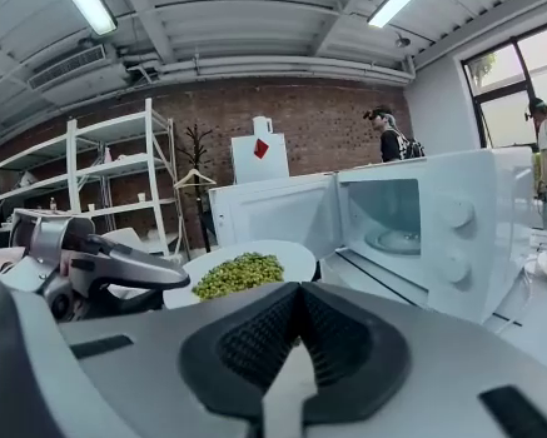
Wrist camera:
Q: Any peas in view? Yes or no?
A: Yes
Q: Give the pixel coordinates of the open oven.
A: 399,214
Q: what is distance of the spot at pixel 453,114 to the camera
In m, please. Roughly is fine.
A: Roughly 1.6 meters
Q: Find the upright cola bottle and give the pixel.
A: I don't see the upright cola bottle anywhere in the frame.
